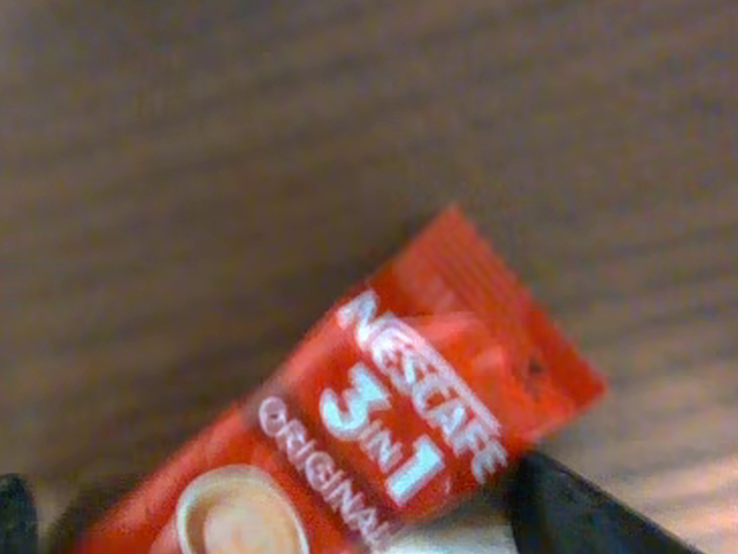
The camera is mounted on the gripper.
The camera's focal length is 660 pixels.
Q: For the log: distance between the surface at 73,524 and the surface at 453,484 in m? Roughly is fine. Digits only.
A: 0.05
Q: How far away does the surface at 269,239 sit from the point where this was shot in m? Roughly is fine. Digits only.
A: 0.09
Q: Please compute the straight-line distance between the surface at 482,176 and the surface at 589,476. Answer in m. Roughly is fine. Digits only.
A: 0.05
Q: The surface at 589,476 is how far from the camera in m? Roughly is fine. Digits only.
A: 0.10
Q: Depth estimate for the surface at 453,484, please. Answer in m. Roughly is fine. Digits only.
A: 0.09
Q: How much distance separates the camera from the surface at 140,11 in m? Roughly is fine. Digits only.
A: 0.08
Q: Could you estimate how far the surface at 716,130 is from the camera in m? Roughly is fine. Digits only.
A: 0.10
